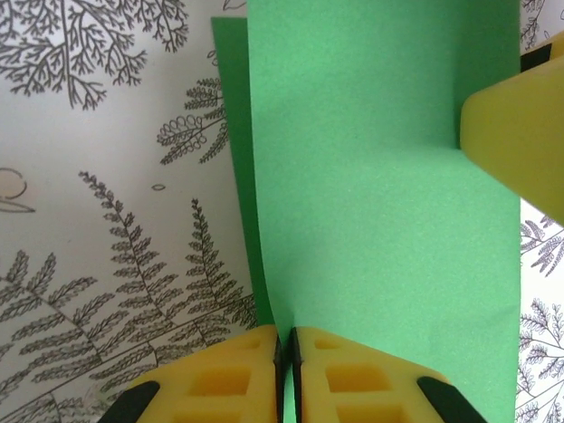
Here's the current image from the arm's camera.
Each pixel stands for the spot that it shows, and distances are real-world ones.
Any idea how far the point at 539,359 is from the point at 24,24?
About 24.5 centimetres apart.

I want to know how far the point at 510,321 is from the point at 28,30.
Straight line: 16.3 centimetres.

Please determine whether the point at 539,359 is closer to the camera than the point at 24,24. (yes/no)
no

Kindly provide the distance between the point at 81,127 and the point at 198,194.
3.3 centimetres

